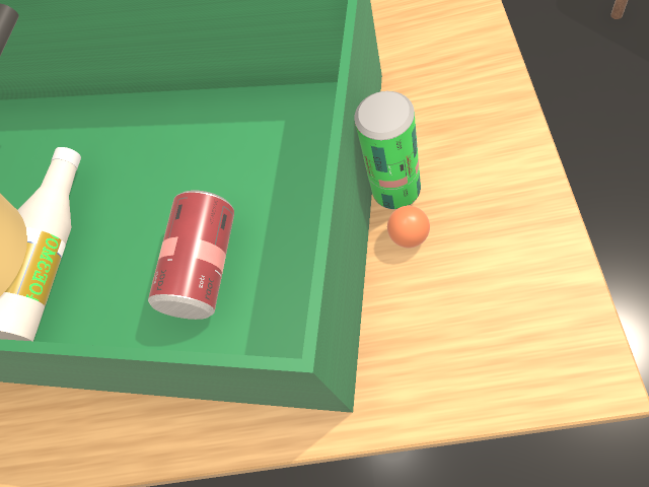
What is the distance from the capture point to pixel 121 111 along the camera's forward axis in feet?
2.402

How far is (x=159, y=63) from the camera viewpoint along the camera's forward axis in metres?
0.683

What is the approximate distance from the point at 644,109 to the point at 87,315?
4.213 feet

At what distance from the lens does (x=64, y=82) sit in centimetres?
73.8

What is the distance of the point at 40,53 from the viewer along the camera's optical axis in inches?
27.17

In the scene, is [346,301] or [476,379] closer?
[346,301]

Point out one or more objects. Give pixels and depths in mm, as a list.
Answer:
- can [389, 148]: 485 mm
- bottle [41, 249]: 600 mm
- ball [408, 226]: 532 mm

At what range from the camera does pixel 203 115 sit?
2.294 feet

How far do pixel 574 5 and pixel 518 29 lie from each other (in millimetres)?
161

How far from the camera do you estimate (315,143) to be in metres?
0.644

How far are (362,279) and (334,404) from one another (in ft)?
0.431

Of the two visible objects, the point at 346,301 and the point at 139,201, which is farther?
the point at 139,201

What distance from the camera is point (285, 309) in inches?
22.10

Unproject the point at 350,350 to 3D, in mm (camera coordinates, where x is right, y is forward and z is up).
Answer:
(23, 488, -95)

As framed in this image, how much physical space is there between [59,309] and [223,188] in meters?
0.230

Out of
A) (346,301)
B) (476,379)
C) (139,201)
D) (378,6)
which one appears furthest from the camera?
(378,6)

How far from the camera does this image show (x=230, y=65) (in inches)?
26.44

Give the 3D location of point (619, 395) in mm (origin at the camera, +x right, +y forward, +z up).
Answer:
(252, 469, -130)
